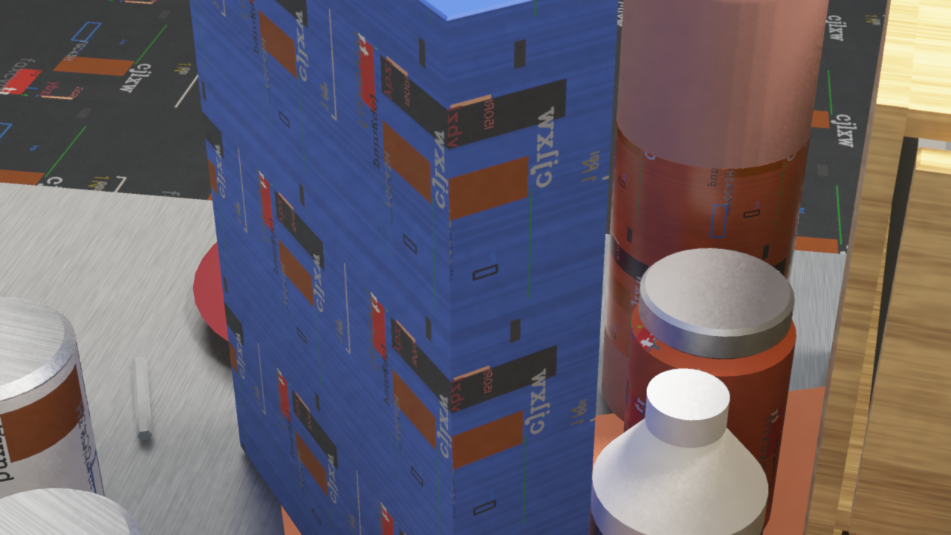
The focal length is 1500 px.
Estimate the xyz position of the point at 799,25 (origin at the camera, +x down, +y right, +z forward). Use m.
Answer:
(-0.100, 0.134, 0.623)

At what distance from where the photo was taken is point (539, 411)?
50.7 cm

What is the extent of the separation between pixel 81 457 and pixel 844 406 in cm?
34.2

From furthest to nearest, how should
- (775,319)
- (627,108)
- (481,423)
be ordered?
(627,108) → (775,319) → (481,423)

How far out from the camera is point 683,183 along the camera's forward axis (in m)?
0.659

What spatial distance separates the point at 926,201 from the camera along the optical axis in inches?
15.69

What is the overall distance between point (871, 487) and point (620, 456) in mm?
128

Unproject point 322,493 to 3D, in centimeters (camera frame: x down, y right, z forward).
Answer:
(9.6, -6.5, 63.6)

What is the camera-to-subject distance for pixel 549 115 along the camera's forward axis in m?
0.445

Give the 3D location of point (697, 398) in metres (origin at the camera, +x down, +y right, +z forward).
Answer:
(0.048, 0.081, 0.547)

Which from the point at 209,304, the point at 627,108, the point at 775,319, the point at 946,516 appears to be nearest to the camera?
the point at 946,516

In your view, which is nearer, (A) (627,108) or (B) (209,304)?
(A) (627,108)

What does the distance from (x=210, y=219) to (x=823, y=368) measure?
0.375 m

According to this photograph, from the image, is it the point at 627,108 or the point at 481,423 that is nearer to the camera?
the point at 481,423

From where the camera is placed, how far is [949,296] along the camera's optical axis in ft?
1.352

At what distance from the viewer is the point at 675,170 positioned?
657 mm

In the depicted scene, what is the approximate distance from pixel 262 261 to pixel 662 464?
186 millimetres

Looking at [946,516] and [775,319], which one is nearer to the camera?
[946,516]

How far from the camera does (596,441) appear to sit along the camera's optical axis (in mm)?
738

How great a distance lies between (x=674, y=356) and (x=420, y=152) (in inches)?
8.13

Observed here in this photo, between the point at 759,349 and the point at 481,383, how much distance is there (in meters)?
0.169

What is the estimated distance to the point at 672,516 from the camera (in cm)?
54.6

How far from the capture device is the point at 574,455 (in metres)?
0.528
